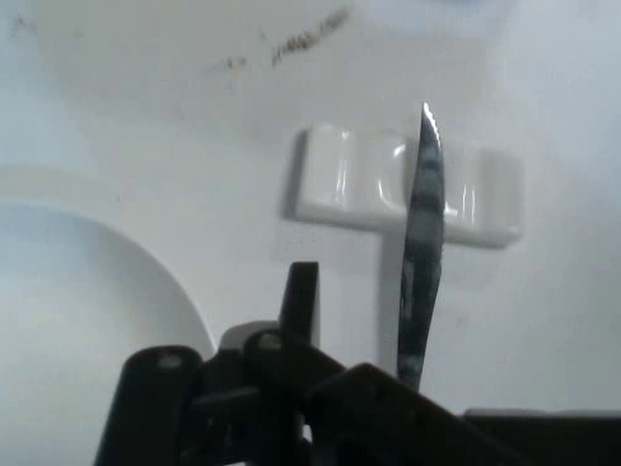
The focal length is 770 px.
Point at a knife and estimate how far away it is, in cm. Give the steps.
Pixel: (426, 204)
Edges: (405, 245), (441, 248)
Size in the image = √((441 - 405)² + (248 - 245)²) = 36 px
Physical size ≈ 1.6 cm
Distance = focal length · physical size / size in the image = 770 · 1.6 / 36 = 34.2 cm
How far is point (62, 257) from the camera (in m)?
0.315
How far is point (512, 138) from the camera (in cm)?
37.4
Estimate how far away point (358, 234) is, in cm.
35.0
